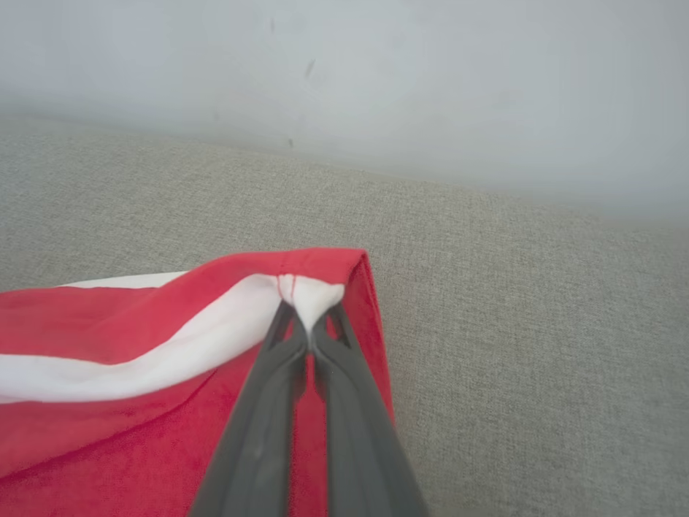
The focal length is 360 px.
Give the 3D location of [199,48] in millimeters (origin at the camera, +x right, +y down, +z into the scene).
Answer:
(-147, -214, 363)

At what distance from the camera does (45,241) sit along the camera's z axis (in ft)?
0.687

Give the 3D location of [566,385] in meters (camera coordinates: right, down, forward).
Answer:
(0.101, 0.058, 0.161)

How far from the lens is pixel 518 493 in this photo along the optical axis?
0.134 meters

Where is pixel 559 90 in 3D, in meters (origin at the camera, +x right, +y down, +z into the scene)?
(0.183, -0.143, 0.317)

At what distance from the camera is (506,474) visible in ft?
0.452

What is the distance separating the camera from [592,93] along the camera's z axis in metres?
0.312

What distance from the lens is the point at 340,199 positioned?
0.788 feet

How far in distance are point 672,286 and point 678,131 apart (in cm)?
20.0

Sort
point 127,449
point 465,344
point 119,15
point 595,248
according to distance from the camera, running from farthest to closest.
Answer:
point 119,15 > point 595,248 > point 465,344 > point 127,449

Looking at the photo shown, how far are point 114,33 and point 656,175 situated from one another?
566 millimetres

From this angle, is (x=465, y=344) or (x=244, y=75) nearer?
(x=465, y=344)

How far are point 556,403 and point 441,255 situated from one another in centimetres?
9.3

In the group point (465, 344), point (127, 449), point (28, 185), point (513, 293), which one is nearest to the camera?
point (127, 449)

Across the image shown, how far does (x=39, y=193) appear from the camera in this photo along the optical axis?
239 millimetres

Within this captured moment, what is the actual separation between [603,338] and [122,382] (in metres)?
0.226

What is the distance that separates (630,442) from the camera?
146 mm

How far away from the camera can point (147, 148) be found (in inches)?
10.92

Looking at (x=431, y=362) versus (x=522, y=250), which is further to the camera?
(x=522, y=250)

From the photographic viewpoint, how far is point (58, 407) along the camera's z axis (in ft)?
0.453

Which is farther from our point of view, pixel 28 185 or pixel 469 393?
pixel 28 185

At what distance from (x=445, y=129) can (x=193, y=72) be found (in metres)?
0.275

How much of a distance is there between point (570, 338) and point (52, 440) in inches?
9.40
